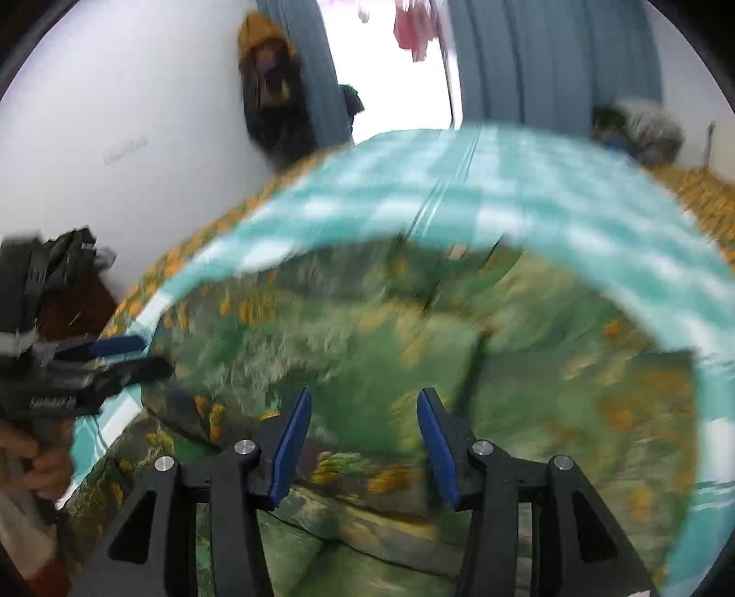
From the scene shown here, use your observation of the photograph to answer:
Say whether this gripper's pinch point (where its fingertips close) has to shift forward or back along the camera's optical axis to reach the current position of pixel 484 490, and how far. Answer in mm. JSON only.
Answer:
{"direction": "back", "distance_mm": 72}

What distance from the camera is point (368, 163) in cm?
72.5

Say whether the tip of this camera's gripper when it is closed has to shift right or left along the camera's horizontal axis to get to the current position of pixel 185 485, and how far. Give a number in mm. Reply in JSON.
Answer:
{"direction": "left", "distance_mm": 52}

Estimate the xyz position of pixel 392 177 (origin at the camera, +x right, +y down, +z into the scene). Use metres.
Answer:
(0.065, -0.324, 0.598)

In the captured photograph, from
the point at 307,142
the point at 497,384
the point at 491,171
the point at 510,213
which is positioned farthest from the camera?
the point at 307,142

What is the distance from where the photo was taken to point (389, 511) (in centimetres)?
13.1

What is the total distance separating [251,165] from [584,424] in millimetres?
2663

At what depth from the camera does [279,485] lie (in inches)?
2.52

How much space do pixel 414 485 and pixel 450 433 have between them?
75 millimetres

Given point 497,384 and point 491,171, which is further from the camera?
point 491,171

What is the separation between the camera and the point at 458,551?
4.19 inches

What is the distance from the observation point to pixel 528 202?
431mm

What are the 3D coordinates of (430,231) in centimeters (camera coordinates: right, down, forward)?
(9.6, -12.4, 39.1)

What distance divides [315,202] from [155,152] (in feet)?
5.602

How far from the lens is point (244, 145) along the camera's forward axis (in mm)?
1952

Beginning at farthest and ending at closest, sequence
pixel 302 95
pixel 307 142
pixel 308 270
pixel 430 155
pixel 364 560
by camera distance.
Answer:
pixel 307 142 → pixel 302 95 → pixel 430 155 → pixel 308 270 → pixel 364 560

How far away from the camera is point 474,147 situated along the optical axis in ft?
2.531

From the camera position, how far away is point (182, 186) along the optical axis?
155.8 cm

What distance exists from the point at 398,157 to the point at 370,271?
24.03 inches

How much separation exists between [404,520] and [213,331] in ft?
0.775

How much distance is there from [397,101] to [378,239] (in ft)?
9.865

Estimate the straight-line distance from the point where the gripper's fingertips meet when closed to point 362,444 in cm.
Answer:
4.7

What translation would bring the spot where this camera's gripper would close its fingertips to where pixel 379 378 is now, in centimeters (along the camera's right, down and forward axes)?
(0.9, 0.3, 5.1)

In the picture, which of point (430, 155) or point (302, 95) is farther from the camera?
point (302, 95)

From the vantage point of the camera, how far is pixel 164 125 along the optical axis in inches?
48.43

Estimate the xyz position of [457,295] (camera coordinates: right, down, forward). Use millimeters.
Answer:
(89, -21, 259)

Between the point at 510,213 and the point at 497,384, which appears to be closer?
the point at 497,384
